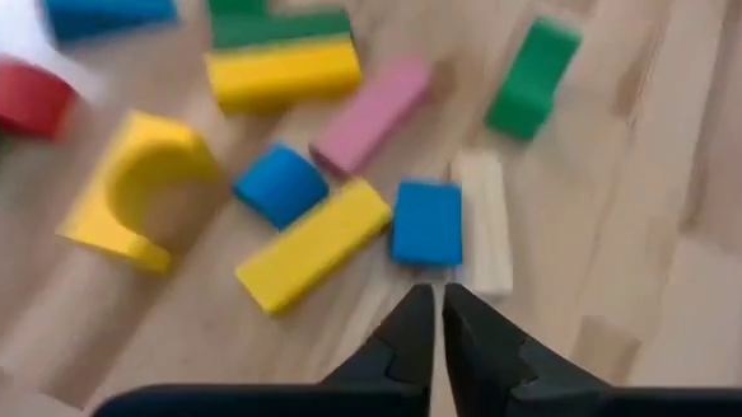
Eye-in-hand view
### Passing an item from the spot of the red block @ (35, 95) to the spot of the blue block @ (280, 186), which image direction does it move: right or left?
Right

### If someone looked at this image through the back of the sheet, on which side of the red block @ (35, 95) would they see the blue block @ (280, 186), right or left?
Left

